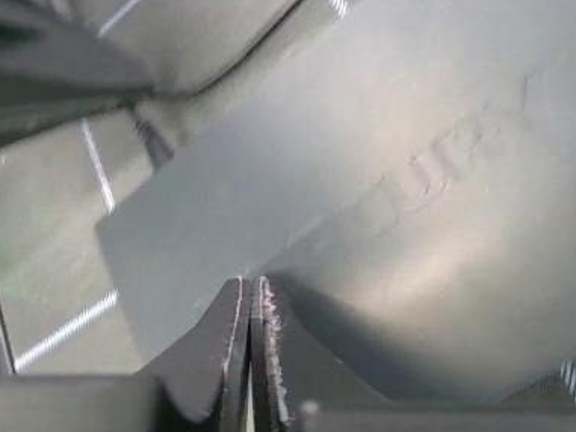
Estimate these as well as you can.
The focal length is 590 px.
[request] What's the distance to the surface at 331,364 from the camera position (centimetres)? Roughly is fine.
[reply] About 9 cm.
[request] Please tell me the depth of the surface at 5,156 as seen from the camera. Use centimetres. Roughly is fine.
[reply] About 25 cm.
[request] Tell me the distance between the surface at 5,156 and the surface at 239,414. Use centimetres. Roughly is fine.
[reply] About 22 cm.
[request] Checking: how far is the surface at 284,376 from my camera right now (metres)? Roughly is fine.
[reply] About 0.09 m.
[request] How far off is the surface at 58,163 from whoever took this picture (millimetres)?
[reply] About 237 mm.
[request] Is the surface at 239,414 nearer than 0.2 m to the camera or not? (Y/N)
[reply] Y.
